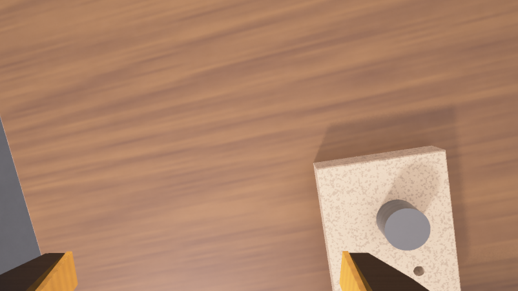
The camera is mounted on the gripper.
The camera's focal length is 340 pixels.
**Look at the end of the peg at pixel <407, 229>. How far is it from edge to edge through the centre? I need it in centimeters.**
2 cm

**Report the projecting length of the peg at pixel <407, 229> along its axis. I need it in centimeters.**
1 cm

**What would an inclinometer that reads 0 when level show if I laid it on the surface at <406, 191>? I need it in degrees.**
0 deg

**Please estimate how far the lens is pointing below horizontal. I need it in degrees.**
81 deg

